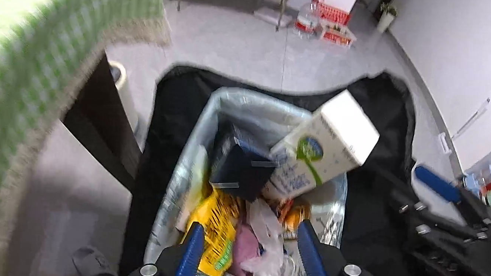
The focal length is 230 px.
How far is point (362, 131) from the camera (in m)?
0.236
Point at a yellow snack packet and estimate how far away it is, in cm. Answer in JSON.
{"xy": [218, 212], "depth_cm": 26.7}
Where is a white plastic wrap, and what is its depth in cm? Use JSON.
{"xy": [266, 116], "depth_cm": 32.8}
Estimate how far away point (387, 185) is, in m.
0.156
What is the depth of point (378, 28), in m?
2.376
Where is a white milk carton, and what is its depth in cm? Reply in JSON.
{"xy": [331, 143], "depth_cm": 23.1}
